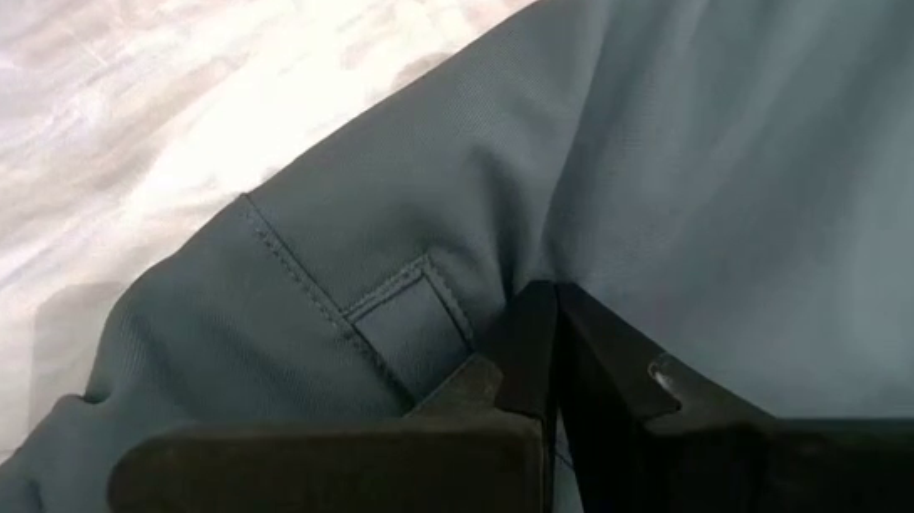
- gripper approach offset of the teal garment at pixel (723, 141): 1in
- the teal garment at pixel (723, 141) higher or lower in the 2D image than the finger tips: higher
